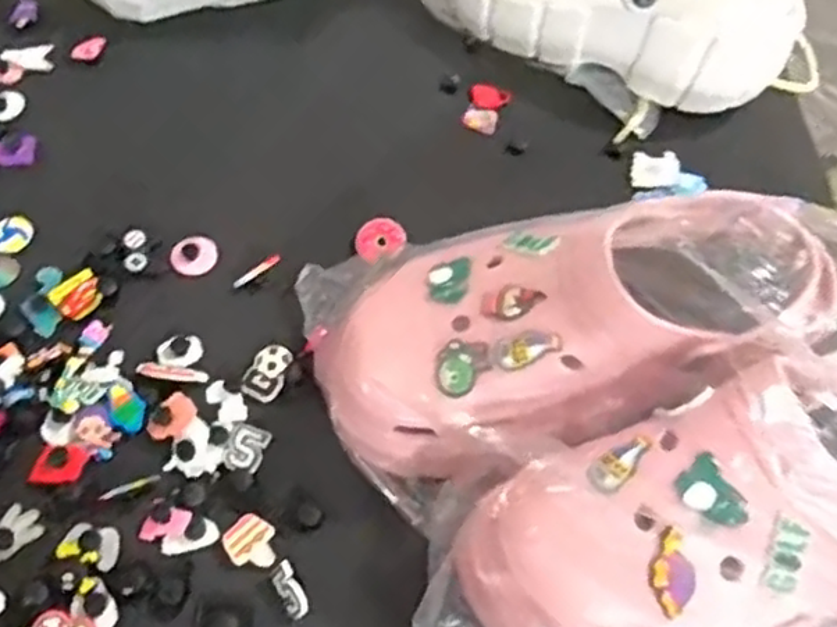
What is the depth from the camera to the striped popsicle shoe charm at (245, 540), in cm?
41.6
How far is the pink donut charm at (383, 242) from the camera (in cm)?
51.1
